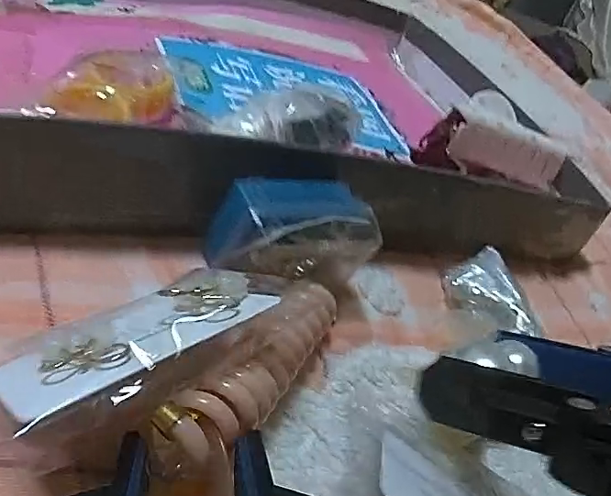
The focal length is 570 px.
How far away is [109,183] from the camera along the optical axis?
0.150m

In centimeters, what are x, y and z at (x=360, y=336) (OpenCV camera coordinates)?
(1.8, 2.7, 17.8)

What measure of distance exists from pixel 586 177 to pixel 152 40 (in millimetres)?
239

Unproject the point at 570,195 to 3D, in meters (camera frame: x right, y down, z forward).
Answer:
(0.147, -0.032, 0.288)

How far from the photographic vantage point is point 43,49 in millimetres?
232

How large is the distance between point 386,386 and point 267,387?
0.059 metres

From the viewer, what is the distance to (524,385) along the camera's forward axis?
0.435 feet

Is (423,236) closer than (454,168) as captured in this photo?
Yes

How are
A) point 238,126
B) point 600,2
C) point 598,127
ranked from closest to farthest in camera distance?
point 238,126 < point 598,127 < point 600,2

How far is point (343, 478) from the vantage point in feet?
0.460

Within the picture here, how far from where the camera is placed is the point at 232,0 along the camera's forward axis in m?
0.348

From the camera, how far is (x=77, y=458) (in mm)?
105

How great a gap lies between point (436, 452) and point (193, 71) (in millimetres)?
198

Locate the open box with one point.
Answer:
(83, 177)

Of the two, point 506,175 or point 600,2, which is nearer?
point 506,175

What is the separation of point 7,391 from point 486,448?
147 millimetres

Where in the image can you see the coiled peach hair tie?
(272, 357)

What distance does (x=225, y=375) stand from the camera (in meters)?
0.117

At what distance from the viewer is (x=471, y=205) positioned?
0.701ft
